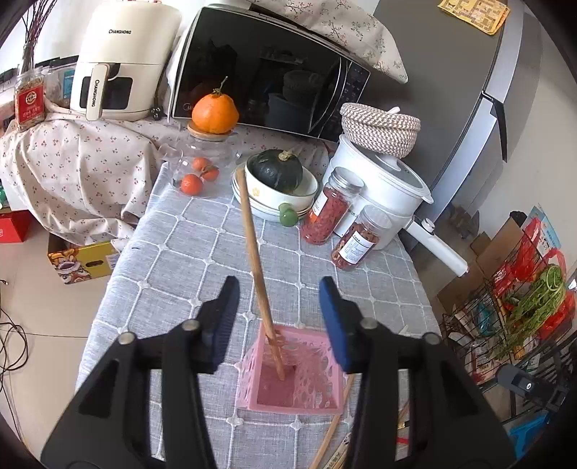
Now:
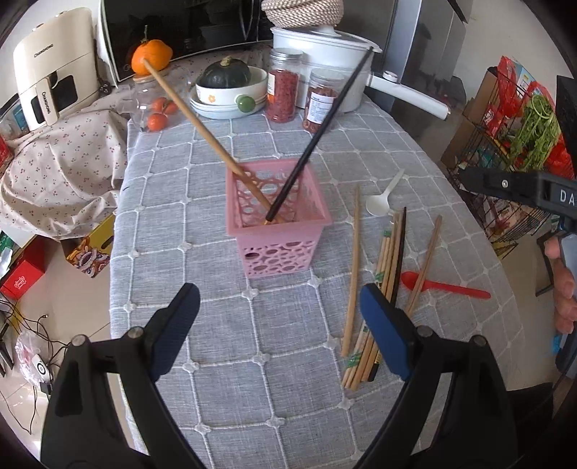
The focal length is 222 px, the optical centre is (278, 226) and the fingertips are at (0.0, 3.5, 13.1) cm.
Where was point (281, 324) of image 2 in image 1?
[255, 452]
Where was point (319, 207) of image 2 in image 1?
[335, 393]
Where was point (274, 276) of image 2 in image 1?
[262, 412]
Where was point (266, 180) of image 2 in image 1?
[292, 342]
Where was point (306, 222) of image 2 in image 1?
[318, 407]
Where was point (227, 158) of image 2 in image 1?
[265, 313]
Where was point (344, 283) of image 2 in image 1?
[322, 431]
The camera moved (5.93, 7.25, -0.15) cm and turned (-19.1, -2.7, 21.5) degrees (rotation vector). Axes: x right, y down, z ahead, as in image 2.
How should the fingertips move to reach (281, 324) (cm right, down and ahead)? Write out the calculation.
Same point in image 1: (255, 452)
Lens distortion: too large to triangulate
Depth by eye ≈ 20.8 cm
Right of the camera ≈ 0.3 cm
Down from the camera ≈ 9.8 cm
From the fingertips = (right, down, depth) − fingertips = (0.3, 9.8, 20.8) − (0.0, 3.5, 13.1) = (0.3, 6.3, 7.7) cm
Between the fingers? no
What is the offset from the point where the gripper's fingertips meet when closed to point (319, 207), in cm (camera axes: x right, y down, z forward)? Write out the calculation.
Same point in image 1: (335, 393)
Lens distortion: too large to triangulate
Depth by eye ≈ 16.9 cm
Right of the camera = (x − centre x) × depth ÷ focal length = (319 − 278) × 16.9 ÷ 222 = 3.1 cm
Down from the camera = (y − centre y) × depth ÷ focal length = (207 − 226) × 16.9 ÷ 222 = -1.4 cm
From the fingertips = (right, down, depth) − fingertips = (3.1, -1.4, 16.9) − (0.0, 3.5, 13.1) = (3.1, -4.9, 3.8) cm
Between the fingers? no
